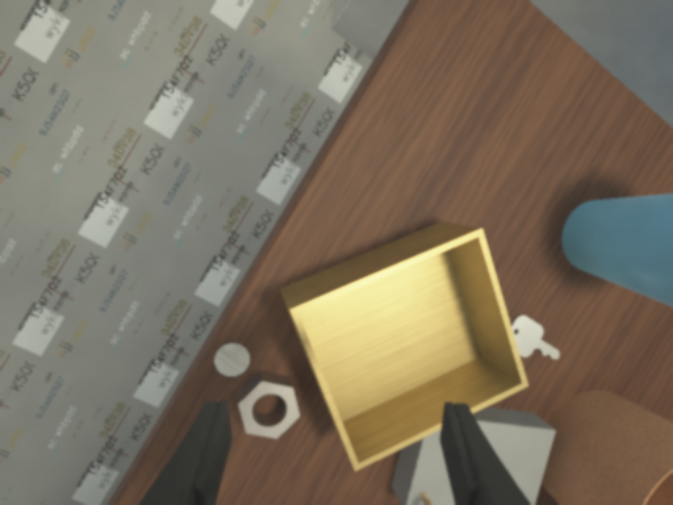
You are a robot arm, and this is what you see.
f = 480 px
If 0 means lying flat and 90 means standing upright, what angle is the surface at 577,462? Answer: 89 deg
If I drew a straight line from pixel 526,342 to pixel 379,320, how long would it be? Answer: 0.11 m
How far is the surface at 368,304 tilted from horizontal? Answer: 0 deg
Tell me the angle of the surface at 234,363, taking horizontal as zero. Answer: 0 deg
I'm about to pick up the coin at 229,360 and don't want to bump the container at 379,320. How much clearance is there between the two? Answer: 0.03 m
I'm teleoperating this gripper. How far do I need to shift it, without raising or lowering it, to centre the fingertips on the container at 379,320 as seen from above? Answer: 0.07 m
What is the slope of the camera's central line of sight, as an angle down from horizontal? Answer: 75 deg
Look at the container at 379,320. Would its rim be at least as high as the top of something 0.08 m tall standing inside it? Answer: no
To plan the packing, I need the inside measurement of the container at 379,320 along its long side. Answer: 0.10 m
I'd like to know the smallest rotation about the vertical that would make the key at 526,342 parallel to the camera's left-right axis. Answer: 32 deg
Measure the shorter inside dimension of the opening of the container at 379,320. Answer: 0.09 m
